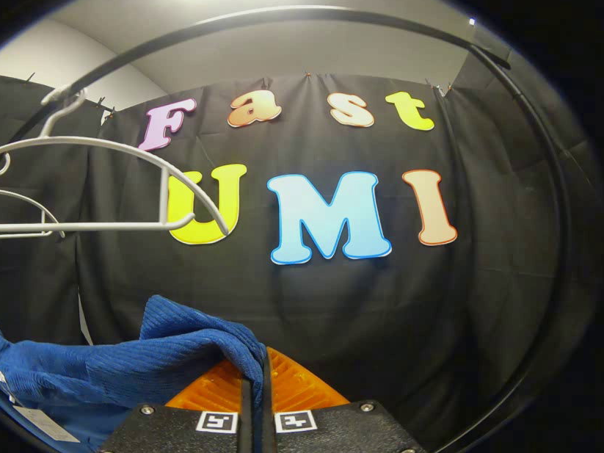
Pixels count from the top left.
Distance between the blue garment at column 137, row 365 and point column 155, row 167 please

Around 37.6in.

Point column 401, row 339 and the blue garment at column 137, row 365: which one is nearer to the camera?

The blue garment at column 137, row 365.

Measure point column 257, row 178 to point column 401, row 339, straight line.

Around 29.7in.

Estimate the distance between the camera and point column 257, row 178.

Around 30.0in.

Give me the range from the camera to point column 175, row 299.

Around 24.9in.

